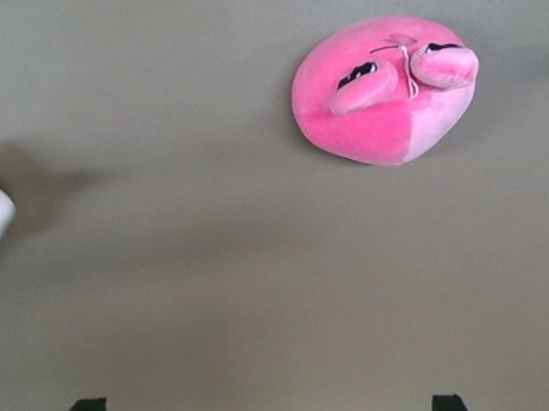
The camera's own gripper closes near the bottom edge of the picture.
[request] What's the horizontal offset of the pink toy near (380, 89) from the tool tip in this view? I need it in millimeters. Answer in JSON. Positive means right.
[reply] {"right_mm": 76}
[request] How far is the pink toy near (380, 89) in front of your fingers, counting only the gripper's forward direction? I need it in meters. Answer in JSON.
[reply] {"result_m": 0.311}
